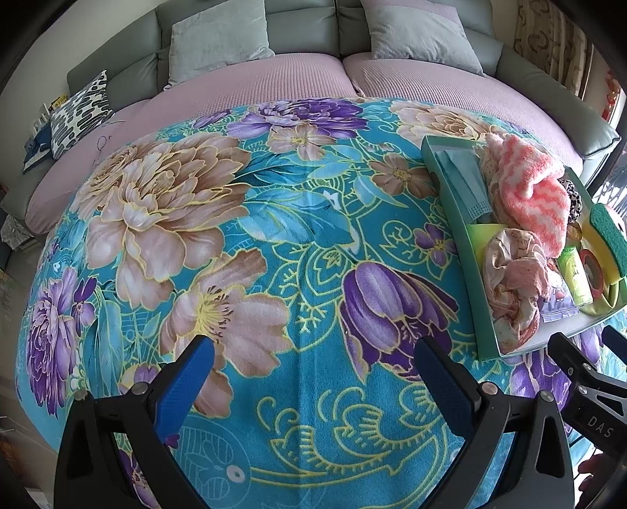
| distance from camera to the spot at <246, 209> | 21.7 cm. |
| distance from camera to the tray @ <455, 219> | 17.6 cm. |
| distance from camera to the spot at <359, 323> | 16.4 cm. |
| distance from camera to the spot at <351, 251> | 19.1 cm. |
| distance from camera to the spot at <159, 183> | 25.8 cm. |
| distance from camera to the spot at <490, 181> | 17.0 cm. |
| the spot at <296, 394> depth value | 14.3 cm. |
